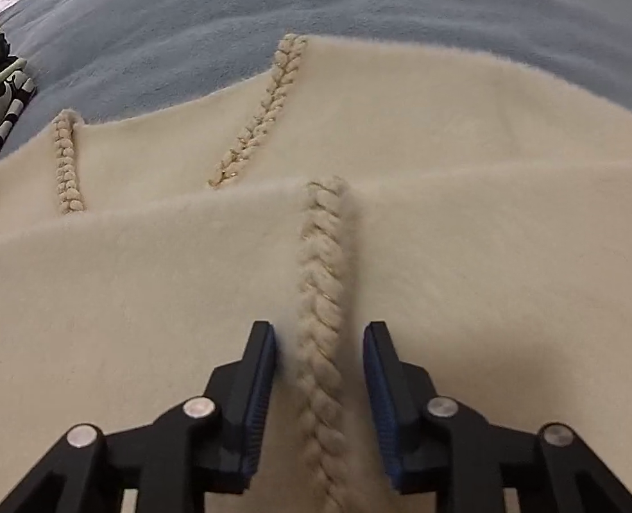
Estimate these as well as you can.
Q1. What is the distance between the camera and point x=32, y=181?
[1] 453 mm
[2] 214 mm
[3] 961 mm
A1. 2

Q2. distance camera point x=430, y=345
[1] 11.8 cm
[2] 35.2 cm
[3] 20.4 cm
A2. 1

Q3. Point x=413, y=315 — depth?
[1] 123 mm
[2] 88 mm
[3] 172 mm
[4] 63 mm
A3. 1

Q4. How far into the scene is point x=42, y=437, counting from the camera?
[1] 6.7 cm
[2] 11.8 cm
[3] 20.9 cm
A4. 2

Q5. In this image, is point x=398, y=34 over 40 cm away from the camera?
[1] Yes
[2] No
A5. 2

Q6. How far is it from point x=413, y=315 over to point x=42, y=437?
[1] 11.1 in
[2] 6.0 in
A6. 2

